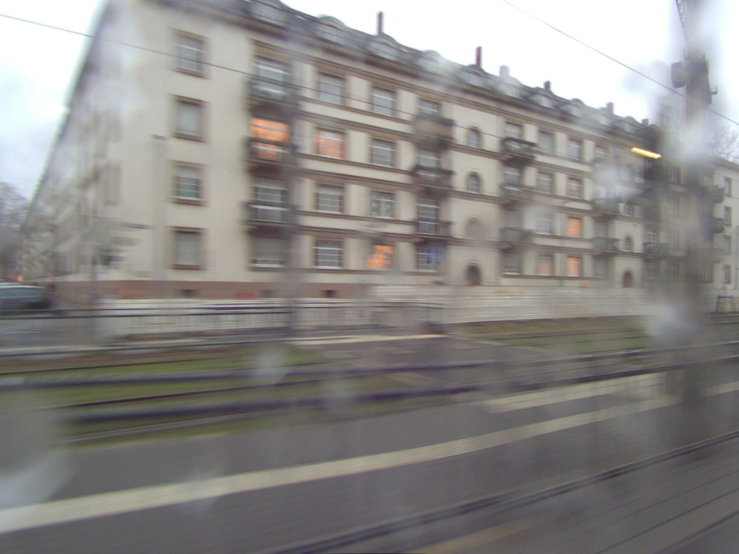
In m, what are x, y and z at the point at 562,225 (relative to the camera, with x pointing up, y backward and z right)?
(4.06, -37.32, 16.00)

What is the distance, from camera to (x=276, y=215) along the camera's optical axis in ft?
85.3

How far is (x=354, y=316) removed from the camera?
57.1ft

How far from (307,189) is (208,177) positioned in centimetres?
544

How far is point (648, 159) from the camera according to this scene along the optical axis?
645cm

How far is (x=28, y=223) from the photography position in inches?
1911

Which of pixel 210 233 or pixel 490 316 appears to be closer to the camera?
pixel 490 316

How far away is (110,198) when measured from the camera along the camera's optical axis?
23110 millimetres

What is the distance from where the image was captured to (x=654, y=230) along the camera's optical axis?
6386 millimetres

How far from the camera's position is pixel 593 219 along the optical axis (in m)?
39.6

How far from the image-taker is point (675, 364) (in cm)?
391

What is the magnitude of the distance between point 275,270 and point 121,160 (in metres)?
8.92

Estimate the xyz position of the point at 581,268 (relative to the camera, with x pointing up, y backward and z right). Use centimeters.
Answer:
(65, -3846, 1810)

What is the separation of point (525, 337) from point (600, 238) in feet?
104

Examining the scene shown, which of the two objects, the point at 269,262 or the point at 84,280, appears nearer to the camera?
the point at 269,262

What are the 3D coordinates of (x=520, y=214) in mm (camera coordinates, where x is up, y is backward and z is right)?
(4588, -34862, 11668)

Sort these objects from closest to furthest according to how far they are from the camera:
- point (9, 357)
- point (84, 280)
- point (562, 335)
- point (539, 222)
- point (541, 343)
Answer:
1. point (9, 357)
2. point (541, 343)
3. point (562, 335)
4. point (84, 280)
5. point (539, 222)

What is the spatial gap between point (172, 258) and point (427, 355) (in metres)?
14.3

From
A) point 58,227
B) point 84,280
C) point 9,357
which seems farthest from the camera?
point 58,227

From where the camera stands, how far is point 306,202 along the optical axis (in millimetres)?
26284

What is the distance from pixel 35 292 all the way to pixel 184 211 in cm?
955

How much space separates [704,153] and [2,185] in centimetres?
5797

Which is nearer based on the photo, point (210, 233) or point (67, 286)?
point (210, 233)
